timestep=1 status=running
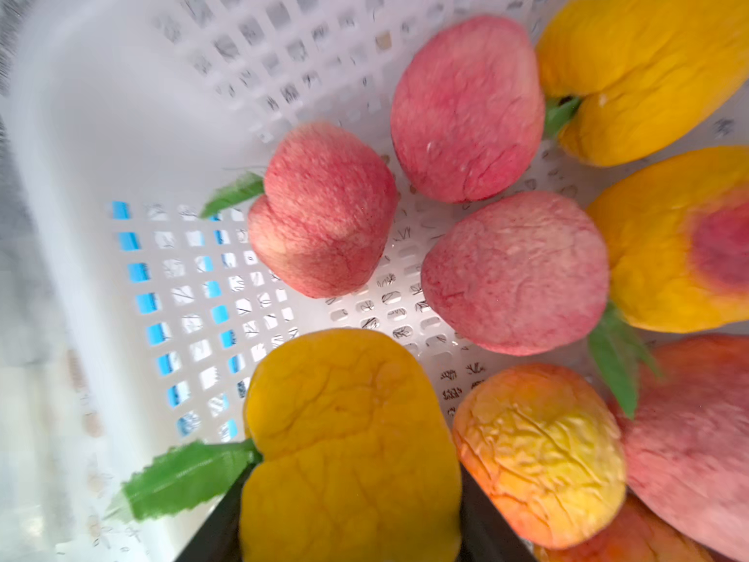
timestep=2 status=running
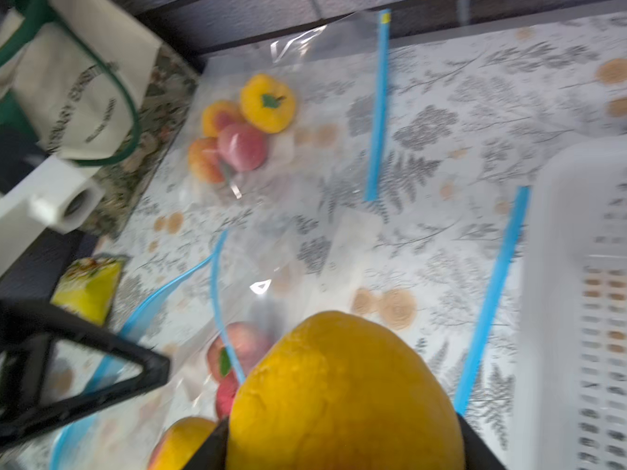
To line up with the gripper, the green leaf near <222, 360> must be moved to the right in this image.
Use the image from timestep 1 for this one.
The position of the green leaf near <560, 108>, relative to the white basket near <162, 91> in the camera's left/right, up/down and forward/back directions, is 152 mm right, 1 mm down and 8 mm forward.
